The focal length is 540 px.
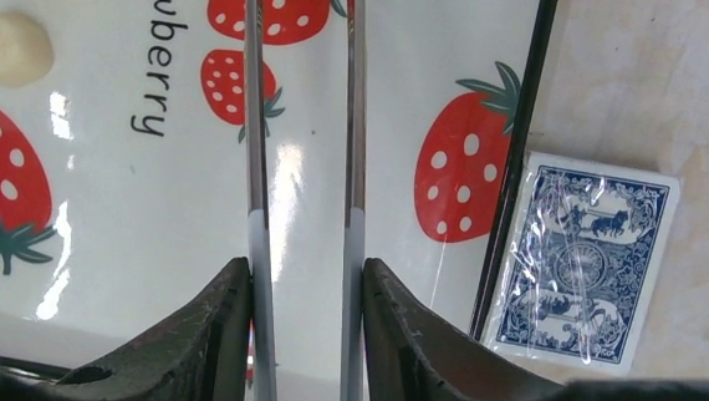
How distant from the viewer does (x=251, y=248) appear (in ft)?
0.47

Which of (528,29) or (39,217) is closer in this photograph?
(528,29)

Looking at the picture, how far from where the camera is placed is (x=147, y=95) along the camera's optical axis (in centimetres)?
23.9

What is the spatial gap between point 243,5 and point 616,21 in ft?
0.53

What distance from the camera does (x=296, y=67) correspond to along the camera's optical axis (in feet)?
0.78

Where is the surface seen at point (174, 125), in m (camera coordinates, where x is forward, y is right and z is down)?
(0.241, -0.082, -0.034)

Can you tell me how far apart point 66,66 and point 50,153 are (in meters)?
0.04

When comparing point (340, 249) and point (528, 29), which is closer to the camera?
point (528, 29)

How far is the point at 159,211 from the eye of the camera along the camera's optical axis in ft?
0.82

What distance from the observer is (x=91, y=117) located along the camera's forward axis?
241 millimetres

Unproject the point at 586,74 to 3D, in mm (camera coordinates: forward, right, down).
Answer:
(238, 100, -55)

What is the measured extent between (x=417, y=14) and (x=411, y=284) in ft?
0.39

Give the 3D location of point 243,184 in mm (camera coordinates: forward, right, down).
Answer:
(246, -52, -7)

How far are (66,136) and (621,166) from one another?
0.25 meters

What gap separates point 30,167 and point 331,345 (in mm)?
166

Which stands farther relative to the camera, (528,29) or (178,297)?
(178,297)

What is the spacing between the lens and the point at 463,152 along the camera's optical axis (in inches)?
9.48

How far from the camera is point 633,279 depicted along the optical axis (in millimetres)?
235

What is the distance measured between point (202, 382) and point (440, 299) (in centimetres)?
19.3

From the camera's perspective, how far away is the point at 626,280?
23.5 centimetres

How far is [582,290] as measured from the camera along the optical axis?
0.773ft
